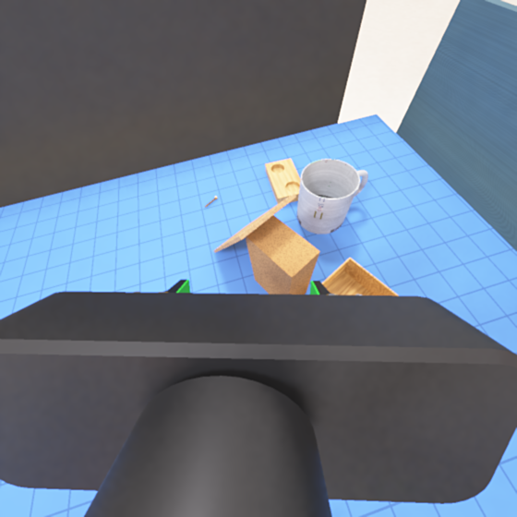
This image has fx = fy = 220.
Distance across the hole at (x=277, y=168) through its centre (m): 0.029
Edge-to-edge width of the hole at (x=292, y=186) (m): 0.029
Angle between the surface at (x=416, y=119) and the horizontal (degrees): 90
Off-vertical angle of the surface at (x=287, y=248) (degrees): 90
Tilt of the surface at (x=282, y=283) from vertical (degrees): 0
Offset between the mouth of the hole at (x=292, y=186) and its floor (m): 0.008
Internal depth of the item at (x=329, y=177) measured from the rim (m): 0.085
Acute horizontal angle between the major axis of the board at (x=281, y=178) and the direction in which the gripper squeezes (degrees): 76
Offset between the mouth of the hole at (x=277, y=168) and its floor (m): 0.011
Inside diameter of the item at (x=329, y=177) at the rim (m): 0.087
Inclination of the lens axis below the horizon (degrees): 61
